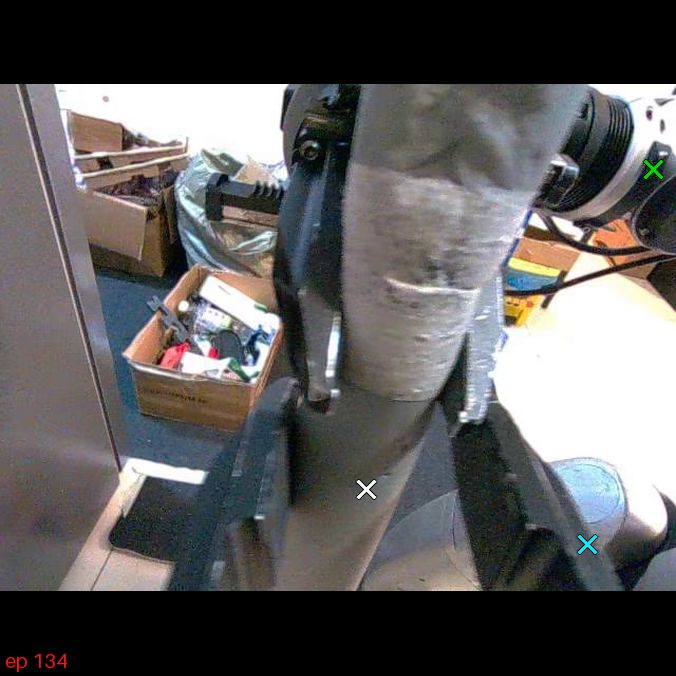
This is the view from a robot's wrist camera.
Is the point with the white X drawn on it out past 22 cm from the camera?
No.
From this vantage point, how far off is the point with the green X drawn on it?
21.5 cm from the camera.
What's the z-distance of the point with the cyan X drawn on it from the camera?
It's 6.6 cm away.
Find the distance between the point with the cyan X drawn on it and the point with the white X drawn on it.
4.4 cm or so.
